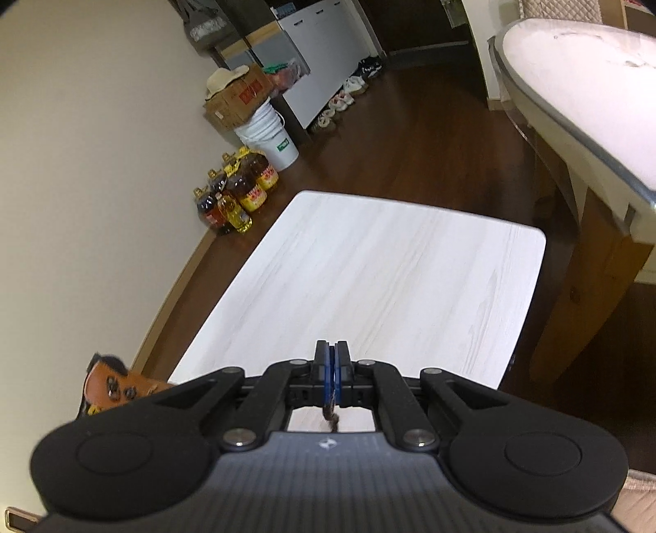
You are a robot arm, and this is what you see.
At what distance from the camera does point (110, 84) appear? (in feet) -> 3.6 feet.
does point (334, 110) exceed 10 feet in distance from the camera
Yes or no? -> No.
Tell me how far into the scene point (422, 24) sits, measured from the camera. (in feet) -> 7.0 feet.
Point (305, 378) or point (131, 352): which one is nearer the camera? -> Point (305, 378).
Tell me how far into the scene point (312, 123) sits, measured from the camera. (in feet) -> 7.1 feet.
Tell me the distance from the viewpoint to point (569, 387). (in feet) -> 2.2 feet.
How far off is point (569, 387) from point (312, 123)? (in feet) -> 7.6 feet.
